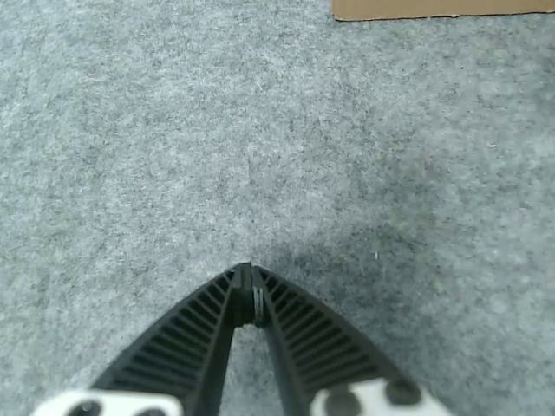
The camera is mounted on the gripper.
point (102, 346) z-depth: 16cm
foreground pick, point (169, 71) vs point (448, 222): point (448, 222)
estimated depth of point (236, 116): 20cm
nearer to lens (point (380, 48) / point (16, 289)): point (16, 289)
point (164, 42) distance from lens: 22cm
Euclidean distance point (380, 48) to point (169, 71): 12cm
